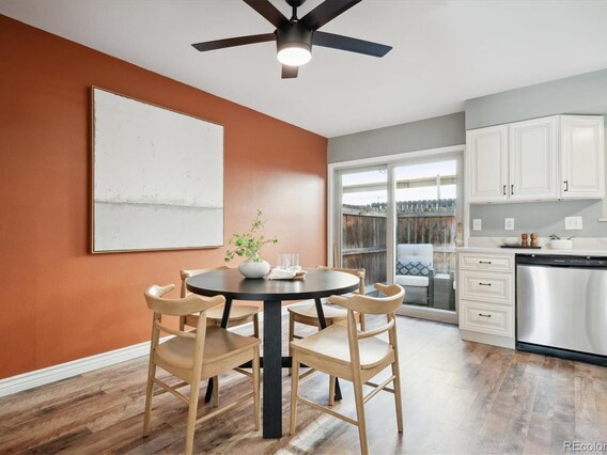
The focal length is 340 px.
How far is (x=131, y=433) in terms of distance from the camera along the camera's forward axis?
6.13ft

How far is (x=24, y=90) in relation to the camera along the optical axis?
234cm

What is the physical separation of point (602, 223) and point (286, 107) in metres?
3.44

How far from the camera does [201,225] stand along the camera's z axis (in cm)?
345

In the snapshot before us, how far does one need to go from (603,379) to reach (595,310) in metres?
0.58

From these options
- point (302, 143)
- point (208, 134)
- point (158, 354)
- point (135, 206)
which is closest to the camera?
point (158, 354)

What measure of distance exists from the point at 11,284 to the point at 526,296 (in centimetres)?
424

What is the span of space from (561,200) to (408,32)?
2.33 m

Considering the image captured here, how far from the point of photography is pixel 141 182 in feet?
9.62

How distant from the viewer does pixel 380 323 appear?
165 inches

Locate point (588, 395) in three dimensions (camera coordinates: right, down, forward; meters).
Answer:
(1.95, 1.15, 2.41)

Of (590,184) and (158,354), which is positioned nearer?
(158,354)

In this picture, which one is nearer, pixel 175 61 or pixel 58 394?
pixel 58 394

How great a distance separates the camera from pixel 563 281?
310cm

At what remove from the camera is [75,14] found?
2.25 m

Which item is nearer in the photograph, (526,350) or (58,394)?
(58,394)

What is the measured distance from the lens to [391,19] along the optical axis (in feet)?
7.77

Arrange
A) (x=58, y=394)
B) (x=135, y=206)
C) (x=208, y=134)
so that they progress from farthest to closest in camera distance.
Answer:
(x=208, y=134)
(x=135, y=206)
(x=58, y=394)

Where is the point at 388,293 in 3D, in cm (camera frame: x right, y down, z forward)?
(50, 39, 204)

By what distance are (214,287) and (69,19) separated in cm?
218

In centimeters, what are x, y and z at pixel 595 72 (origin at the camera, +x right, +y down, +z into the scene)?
(267, -142, 321)

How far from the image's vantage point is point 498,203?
3872 mm

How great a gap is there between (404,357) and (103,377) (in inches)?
98.7
